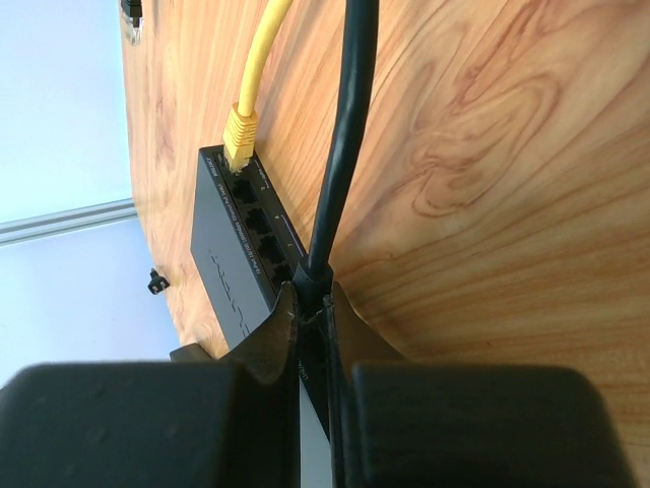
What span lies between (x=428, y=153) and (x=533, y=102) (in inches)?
1.12

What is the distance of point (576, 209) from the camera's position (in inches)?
2.78

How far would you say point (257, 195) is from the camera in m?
0.176

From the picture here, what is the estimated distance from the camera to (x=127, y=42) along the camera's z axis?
0.392 m

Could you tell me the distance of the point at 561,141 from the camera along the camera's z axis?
7.0 cm

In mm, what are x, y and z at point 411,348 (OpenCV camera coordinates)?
(29, 33, 124)

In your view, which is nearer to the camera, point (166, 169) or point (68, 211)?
point (166, 169)

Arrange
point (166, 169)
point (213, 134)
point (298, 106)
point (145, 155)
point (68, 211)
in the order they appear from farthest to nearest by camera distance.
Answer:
point (68, 211)
point (145, 155)
point (166, 169)
point (213, 134)
point (298, 106)

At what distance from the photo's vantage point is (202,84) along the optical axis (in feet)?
0.756

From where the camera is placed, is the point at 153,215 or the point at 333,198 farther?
the point at 153,215

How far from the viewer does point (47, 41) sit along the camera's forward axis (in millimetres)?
399

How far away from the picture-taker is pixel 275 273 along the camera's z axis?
0.533 feet

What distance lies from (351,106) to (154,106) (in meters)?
0.331

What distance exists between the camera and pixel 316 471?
5.71 inches

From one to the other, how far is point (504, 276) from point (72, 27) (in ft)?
1.582

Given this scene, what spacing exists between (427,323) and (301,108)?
87 mm

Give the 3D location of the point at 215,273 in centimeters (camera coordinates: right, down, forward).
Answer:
(-5.7, 1.7, 21.3)

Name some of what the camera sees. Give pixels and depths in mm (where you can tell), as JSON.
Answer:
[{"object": "yellow plug", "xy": [240, 127], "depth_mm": 159}, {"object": "switch", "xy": [226, 254], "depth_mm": 187}, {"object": "thick black cable", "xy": [345, 132]}]
